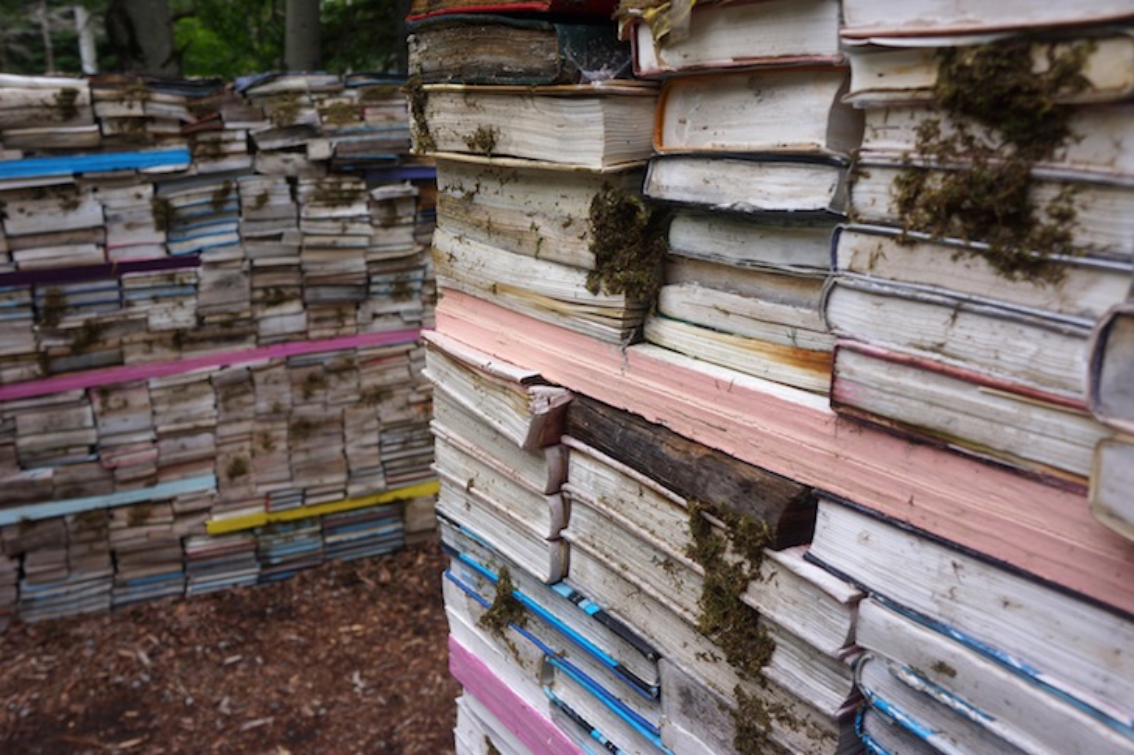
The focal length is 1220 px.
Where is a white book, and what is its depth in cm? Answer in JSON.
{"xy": [961, 332], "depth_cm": 87.4}
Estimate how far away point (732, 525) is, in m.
1.07
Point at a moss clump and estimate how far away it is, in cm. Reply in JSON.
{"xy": [996, 158], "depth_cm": 83.8}
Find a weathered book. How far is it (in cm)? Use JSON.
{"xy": [968, 413], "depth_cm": 88.0}
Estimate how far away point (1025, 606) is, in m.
0.88
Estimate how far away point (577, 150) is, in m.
1.13
